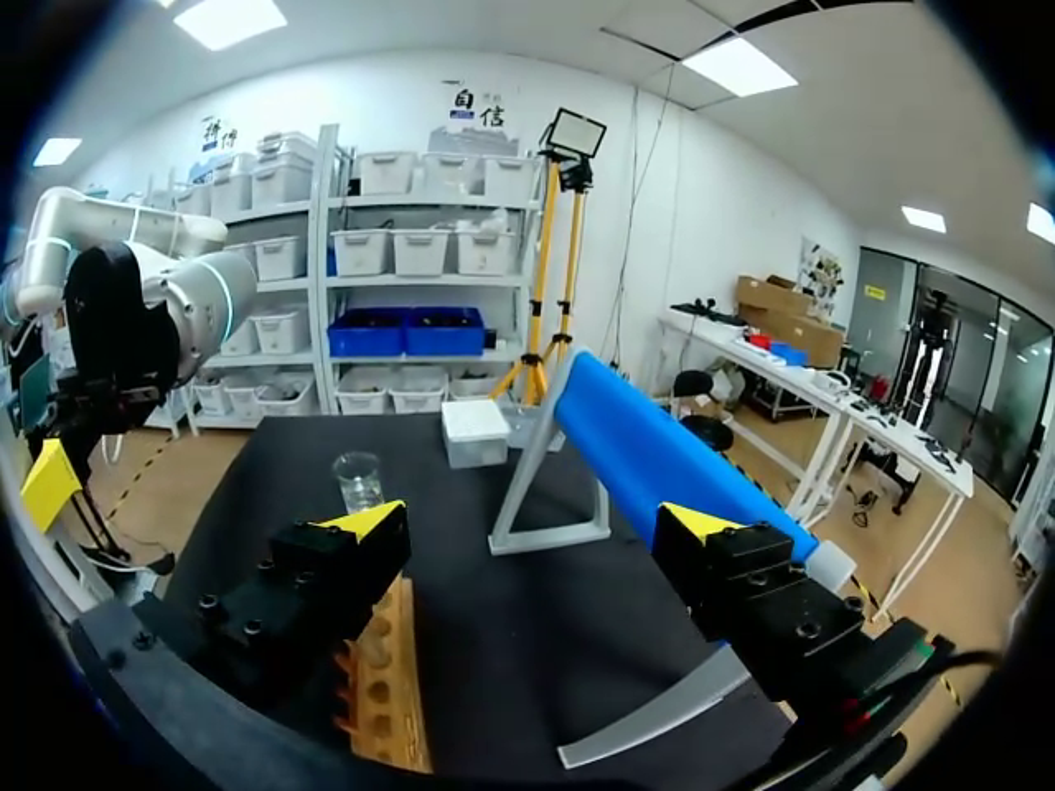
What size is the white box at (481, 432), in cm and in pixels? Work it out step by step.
Physical size ≈ 10.6 cm
Edges: (443, 436), (507, 431)
Apparent size = √((507 − 443)² + (436 − 431)²) = 64 px
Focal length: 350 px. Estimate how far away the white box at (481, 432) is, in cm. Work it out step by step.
Depth = focal length × physical size ÷ apparent size = 350 × 10.6 ÷ 64 = 58.0 cm
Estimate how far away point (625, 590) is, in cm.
35.7
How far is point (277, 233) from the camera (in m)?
1.64
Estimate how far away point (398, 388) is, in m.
1.96
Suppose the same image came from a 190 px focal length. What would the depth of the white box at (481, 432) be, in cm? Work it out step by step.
Depth = focal length × physical size ÷ apparent size = 190 × 10.6 ÷ 64 = 31.5 cm
